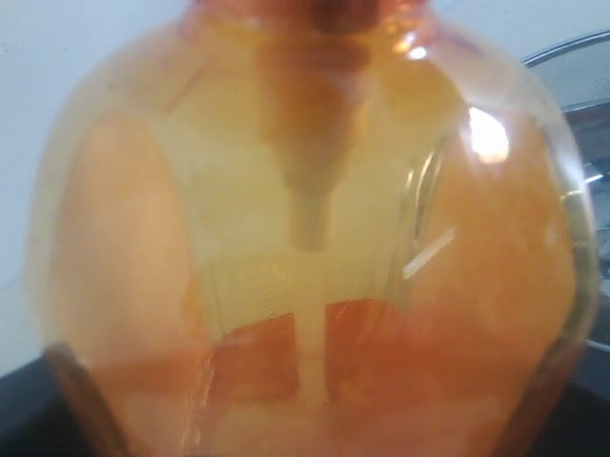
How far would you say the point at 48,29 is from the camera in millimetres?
367

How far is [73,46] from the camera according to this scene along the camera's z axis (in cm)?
37.7

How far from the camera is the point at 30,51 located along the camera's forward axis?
367 millimetres

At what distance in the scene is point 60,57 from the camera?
37.5cm

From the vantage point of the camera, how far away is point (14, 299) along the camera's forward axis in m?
0.389
